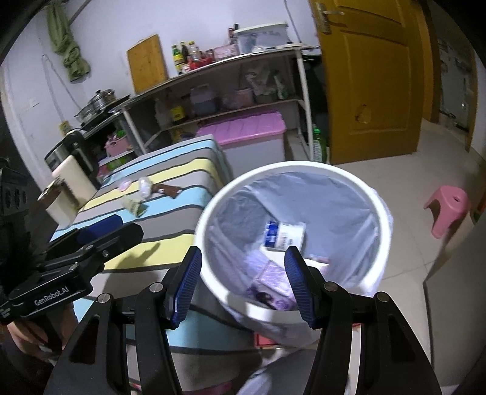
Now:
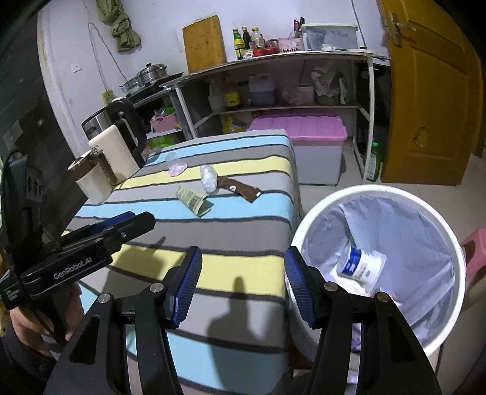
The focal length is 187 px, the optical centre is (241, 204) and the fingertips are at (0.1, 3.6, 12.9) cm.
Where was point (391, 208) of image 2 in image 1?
[302, 180]
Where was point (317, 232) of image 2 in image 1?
[229, 212]
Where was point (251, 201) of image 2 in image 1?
[174, 197]
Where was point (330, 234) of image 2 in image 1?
[247, 214]
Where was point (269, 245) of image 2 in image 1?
[184, 226]
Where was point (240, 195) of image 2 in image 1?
[167, 194]
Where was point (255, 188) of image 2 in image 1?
[177, 187]
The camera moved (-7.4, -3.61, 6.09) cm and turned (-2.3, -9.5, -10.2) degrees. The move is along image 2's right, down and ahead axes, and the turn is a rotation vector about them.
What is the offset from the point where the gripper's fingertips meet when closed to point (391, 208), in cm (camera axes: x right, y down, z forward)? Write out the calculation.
In image 1: (302, 180)
Lens distortion: too large to triangulate
Estimated depth ≈ 21.5 cm
Right of the camera ≈ 22.7 cm
Down from the camera ≈ 0.6 cm
From the fingertips = (right, down, depth) - fingertips = (22.7, 0.6, 21.5) - (0.1, 3.6, 12.9) = (22.6, -3.0, 8.6) cm
Would closing now pinch that exact spot? no
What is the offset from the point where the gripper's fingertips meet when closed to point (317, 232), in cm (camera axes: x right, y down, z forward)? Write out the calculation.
In image 1: (229, 212)
Lens distortion: too large to triangulate
Estimated depth ≈ 23.6 cm
Right of the camera ≈ 10.2 cm
Down from the camera ≈ 3.8 cm
From the fingertips = (right, down, depth) - fingertips = (10.2, 3.8, 23.6) - (0.1, 3.6, 12.9) = (10.1, 0.2, 10.7) cm
Would closing now pinch that exact spot? no
